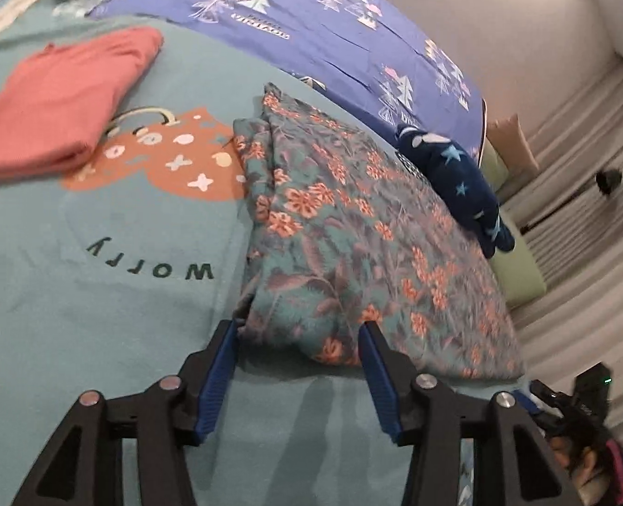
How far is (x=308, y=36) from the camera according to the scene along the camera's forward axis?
0.657 metres

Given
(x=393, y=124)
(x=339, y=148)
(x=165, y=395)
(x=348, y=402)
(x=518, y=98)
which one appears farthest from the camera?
(x=518, y=98)

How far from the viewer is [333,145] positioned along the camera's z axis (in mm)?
241

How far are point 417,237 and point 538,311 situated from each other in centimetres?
144.4

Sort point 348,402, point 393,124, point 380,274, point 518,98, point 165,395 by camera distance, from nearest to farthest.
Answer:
1. point 165,395
2. point 348,402
3. point 380,274
4. point 393,124
5. point 518,98

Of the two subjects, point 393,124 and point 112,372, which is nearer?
point 112,372

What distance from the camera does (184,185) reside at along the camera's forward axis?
164 millimetres

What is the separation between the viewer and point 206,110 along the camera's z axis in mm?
235

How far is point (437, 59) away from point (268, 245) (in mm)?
1371

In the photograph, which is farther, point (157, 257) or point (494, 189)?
point (494, 189)

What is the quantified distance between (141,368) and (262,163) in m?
0.143

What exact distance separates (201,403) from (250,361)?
1.72 inches

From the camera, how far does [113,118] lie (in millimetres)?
197

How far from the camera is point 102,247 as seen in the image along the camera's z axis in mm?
119

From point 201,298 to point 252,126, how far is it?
6.12 inches

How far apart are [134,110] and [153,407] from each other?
0.882 ft

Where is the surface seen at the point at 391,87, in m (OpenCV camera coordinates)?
(0.279, -0.565, 0.827)

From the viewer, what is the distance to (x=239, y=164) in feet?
0.630

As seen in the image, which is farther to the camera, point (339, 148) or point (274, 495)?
point (339, 148)

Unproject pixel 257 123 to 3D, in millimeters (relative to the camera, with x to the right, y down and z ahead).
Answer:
(-44, -110, 220)

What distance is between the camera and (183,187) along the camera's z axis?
0.162 m

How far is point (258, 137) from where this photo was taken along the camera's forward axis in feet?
0.666

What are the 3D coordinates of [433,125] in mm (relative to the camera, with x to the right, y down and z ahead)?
(490, -508, 980)
